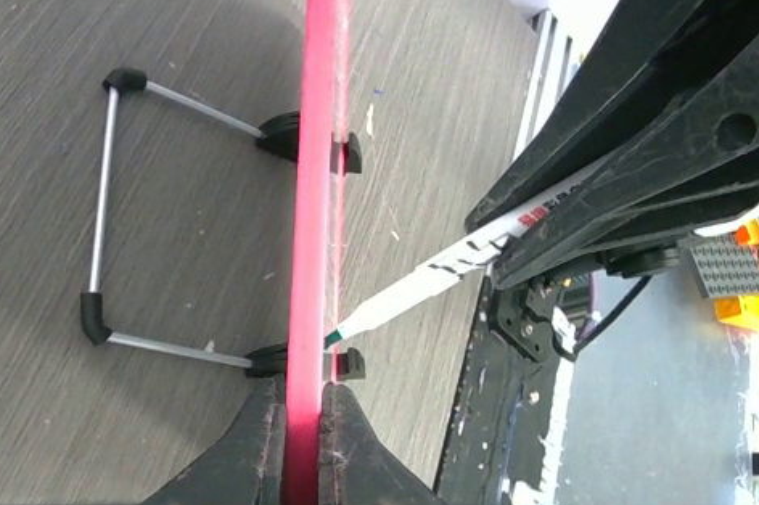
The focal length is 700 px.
Input: The marker near (x=473, y=251) is on the left or the right of the end effector?
Output: Right.
Input: Please estimate how far the marker near (x=473, y=251) lies ahead of the gripper tips along its pointing axis.
Output: 6.2 cm.
